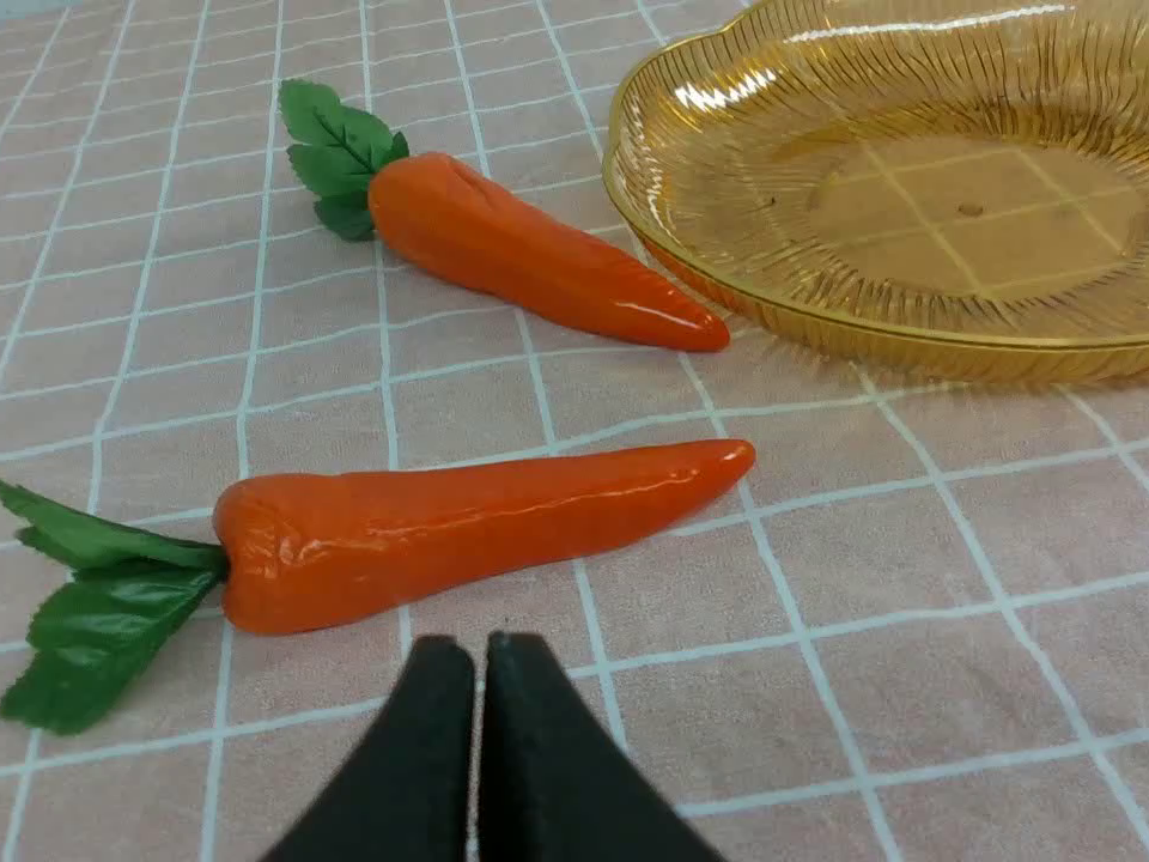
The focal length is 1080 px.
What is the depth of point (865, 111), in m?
0.424
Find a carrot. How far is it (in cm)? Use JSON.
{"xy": [443, 213], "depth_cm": 36.4}
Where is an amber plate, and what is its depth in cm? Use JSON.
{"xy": [911, 171], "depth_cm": 39.8}
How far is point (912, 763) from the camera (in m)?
0.232
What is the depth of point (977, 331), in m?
0.327
